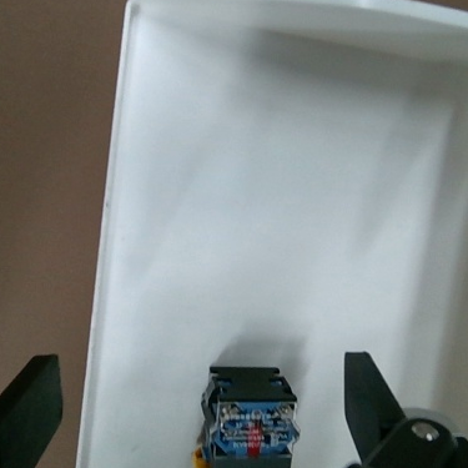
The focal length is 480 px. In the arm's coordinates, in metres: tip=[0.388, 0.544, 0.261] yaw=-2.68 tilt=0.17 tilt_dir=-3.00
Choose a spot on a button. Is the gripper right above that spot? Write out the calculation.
Button: pixel (253, 421)
Spot straight below the gripper: (190, 306)
Error right in the picture: about 0.022 m
Error up in the picture: about -0.040 m
Picture right, in the arm's axes = (cos(yaw), sin(yaw)) = (cos(-2.68), sin(-2.68)) = (-0.895, -0.445)
Picture up, in the arm's axes = (-sin(yaw), cos(yaw)) = (0.445, -0.895)
Move = error right * picture right + error up * picture up = 0.022 * (-0.895, -0.445) + (-0.040) * (0.445, -0.895) = (-0.037, 0.026) m
New position = tip + move = (0.388, 0.544) + (-0.037, 0.026) = (0.351, 0.570) m
Distance to move = sqrt((-0.037)^2 + 0.026^2) = 0.045 m
Lined up (within 0.02 m)? 0.045 >= 0.02, so no
